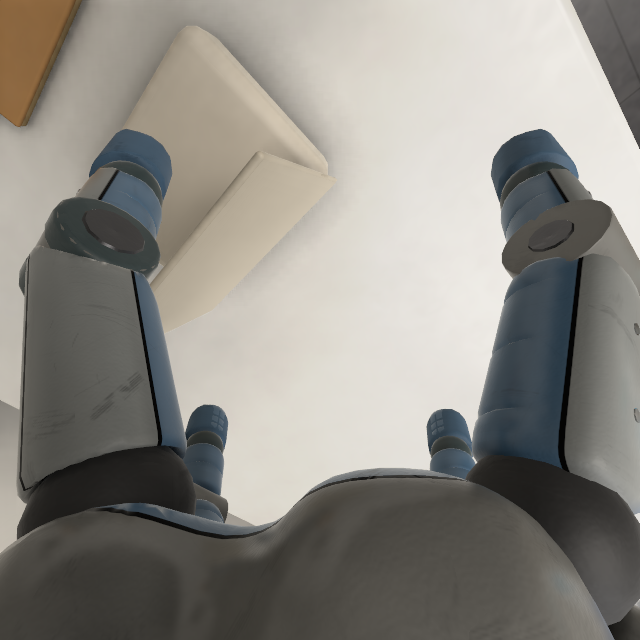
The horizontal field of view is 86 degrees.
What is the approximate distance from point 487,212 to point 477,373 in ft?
0.643

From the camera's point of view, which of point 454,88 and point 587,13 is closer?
point 454,88

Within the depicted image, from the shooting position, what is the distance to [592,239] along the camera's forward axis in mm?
63

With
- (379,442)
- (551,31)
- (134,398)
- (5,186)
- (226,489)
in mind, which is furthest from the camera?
(226,489)

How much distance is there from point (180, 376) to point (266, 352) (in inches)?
4.69

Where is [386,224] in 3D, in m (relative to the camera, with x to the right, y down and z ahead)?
(0.062, -0.089, 0.317)

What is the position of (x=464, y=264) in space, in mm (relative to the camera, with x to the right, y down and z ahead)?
(143, -55, 337)

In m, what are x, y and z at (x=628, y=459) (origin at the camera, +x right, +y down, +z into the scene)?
(0.042, 0.019, 0.046)

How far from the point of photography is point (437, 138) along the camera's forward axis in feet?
0.912

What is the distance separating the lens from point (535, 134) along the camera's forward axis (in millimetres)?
107

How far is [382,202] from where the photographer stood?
307 millimetres

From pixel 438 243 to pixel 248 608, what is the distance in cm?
33.4

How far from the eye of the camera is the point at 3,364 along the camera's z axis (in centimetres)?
42.5

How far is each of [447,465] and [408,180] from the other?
0.779ft

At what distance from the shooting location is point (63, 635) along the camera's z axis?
0.099ft

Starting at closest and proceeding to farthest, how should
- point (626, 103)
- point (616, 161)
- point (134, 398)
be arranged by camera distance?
point (134, 398) < point (616, 161) < point (626, 103)

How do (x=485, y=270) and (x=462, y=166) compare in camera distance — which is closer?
(x=462, y=166)

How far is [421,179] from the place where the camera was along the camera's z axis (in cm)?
29.5

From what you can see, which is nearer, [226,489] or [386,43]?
[386,43]

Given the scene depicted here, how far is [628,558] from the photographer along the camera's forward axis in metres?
0.040

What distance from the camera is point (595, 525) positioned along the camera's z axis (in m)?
0.041

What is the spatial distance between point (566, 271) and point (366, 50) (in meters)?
0.265

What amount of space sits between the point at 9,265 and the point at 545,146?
460 mm
